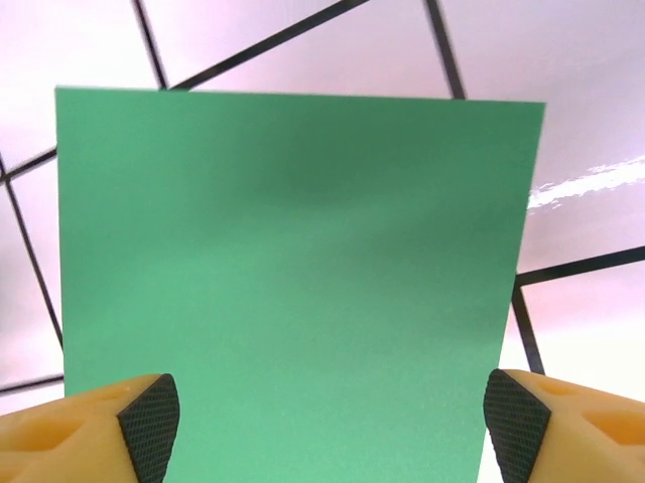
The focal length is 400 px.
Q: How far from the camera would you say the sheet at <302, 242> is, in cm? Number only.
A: 14
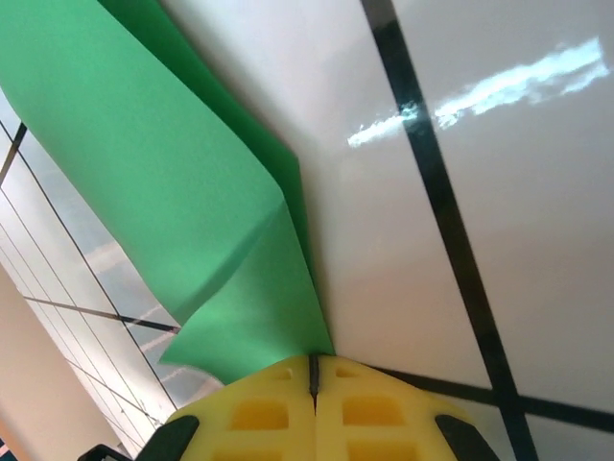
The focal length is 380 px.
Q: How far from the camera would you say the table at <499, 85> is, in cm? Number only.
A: 4
